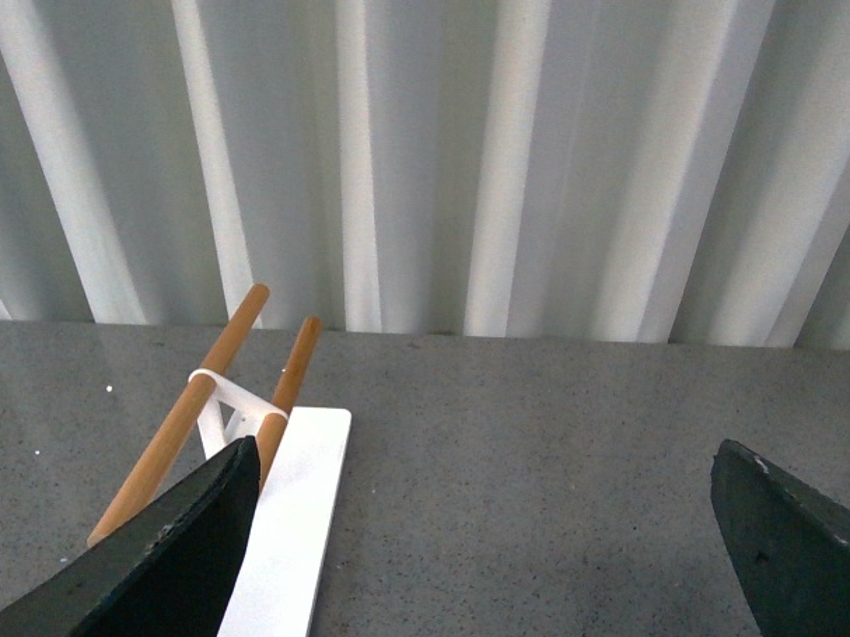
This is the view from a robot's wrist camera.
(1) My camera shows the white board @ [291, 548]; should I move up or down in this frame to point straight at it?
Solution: down
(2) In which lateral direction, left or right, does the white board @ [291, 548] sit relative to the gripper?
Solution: left
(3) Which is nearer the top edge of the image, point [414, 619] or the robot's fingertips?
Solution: the robot's fingertips
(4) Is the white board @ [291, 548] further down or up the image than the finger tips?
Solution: down
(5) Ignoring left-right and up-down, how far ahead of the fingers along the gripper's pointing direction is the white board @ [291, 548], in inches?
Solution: approx. 7.5in
